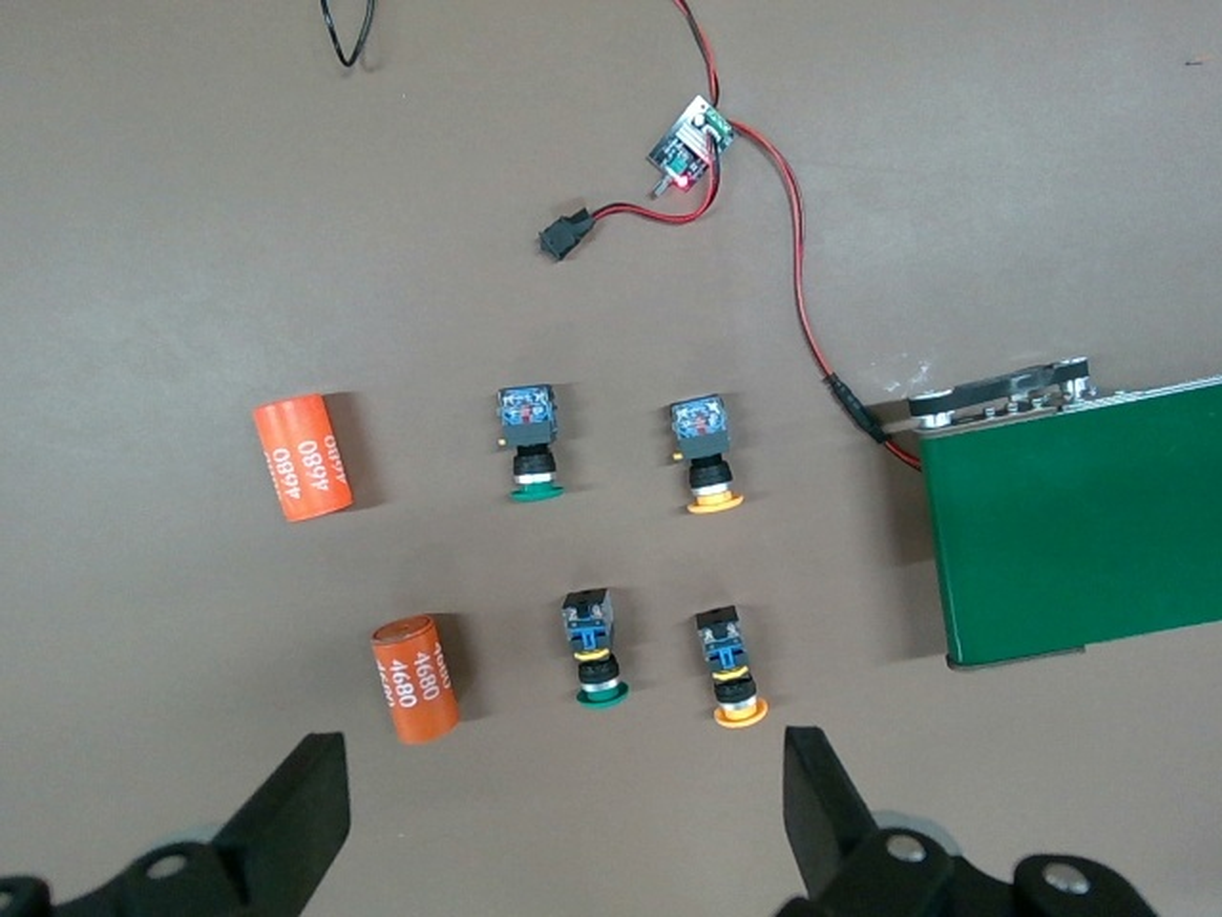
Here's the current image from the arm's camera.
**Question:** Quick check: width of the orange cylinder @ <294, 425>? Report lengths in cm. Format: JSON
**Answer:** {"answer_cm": 4.7}

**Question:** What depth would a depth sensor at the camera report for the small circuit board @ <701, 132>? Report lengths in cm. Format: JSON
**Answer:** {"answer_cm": 48.0}

